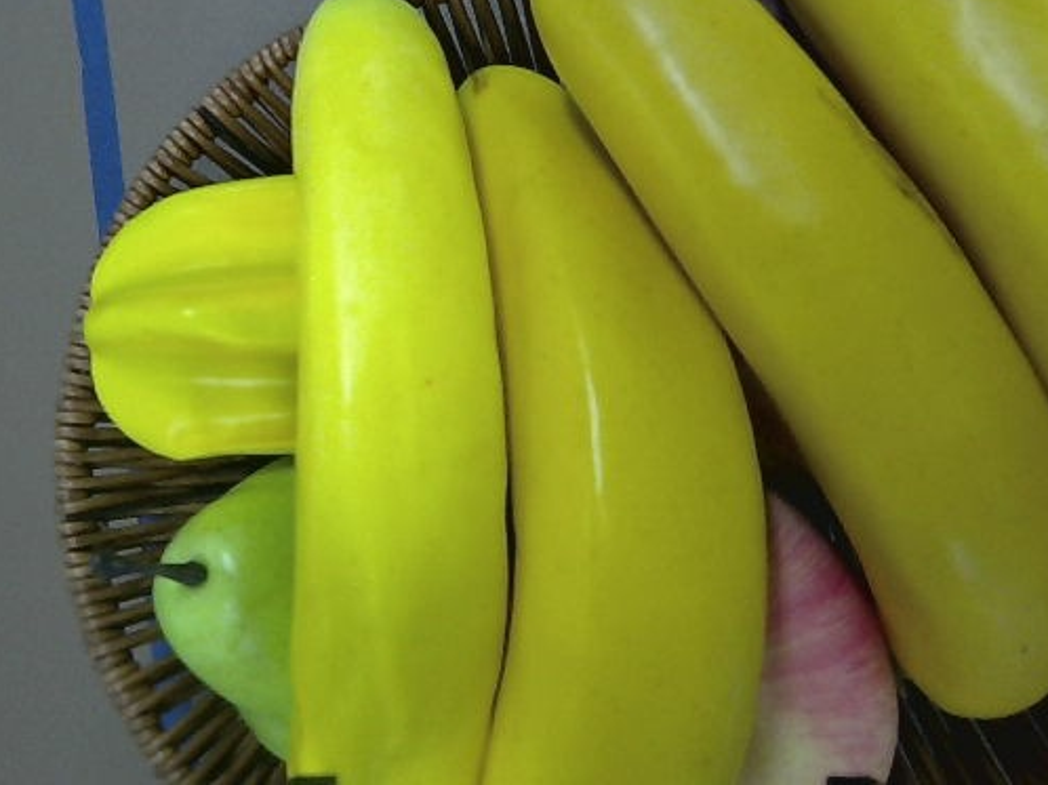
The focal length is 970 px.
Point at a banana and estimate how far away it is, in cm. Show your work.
Position in the image: (832, 274)
Opposite edges: (731, 338), (936, 219)
Apparent size = √((936 − 731)² + (338 − 219)²) = 237 px
Real size ≈ 3.8 cm
Distance = focal length × real size ÷ apparent size = 970 × 3.8 ÷ 237 = 15.6 cm
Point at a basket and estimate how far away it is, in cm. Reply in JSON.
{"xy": [125, 499], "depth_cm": 24.7}
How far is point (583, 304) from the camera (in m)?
0.16
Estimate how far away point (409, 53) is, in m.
0.19
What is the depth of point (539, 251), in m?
0.17
